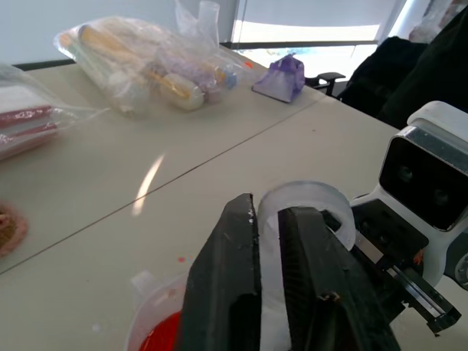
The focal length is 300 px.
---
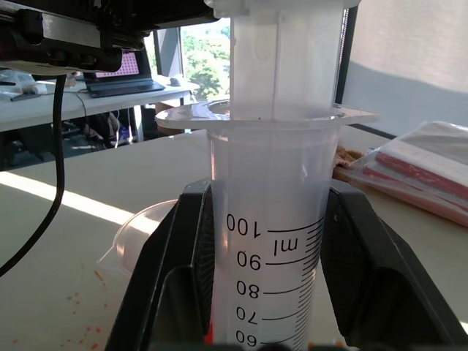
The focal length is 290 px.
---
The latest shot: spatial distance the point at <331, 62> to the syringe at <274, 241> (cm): 4.8
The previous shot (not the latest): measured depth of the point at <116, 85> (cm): 46.5
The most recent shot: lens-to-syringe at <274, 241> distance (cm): 7.9
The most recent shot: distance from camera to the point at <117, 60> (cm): 11.7
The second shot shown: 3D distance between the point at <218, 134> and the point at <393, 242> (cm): 4.9
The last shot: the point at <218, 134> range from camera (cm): 7.6
